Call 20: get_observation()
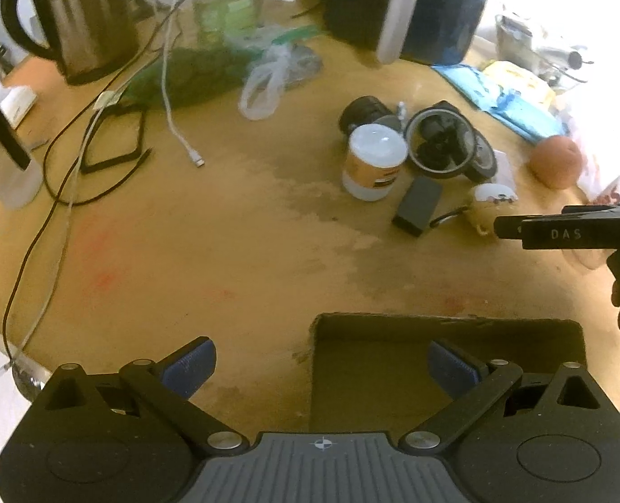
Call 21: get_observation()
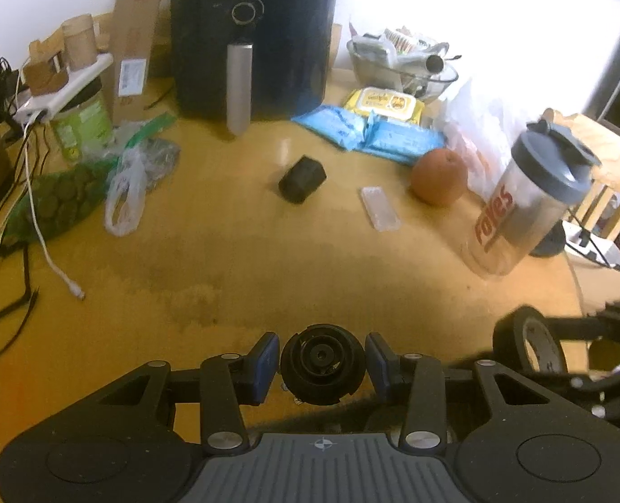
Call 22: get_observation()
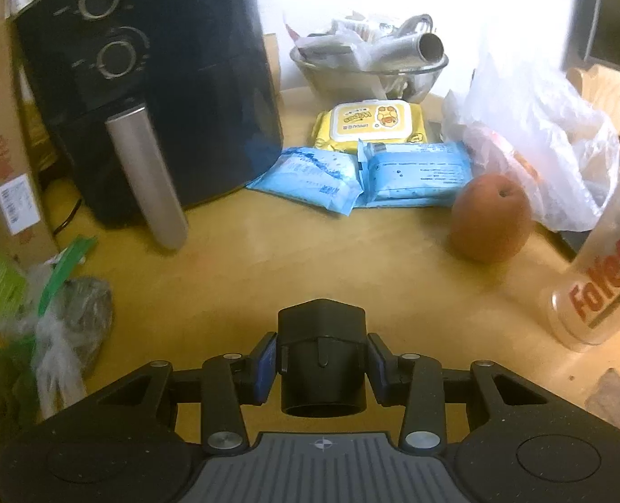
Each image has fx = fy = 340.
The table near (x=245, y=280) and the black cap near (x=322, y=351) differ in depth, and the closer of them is the black cap.
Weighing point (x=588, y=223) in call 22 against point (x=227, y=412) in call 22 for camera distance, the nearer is point (x=227, y=412) in call 22.
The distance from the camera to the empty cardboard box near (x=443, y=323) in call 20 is 0.21m.
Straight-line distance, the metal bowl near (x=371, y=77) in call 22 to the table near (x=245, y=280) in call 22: 0.27m.
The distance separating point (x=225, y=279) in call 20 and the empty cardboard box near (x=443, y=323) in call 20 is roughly 0.18m.
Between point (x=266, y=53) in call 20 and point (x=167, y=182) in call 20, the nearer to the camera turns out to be point (x=167, y=182) in call 20.
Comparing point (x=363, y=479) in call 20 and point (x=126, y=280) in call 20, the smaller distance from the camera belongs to point (x=363, y=479) in call 20.
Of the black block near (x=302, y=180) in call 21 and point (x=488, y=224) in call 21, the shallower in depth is point (x=488, y=224) in call 21.
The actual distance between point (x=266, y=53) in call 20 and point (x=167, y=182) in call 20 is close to 0.22m.
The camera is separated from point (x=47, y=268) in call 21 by 0.31m.
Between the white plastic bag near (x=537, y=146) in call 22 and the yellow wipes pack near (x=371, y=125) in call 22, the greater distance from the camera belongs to the yellow wipes pack.
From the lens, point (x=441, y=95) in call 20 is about 0.44m away.
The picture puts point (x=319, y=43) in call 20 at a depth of 0.47m.
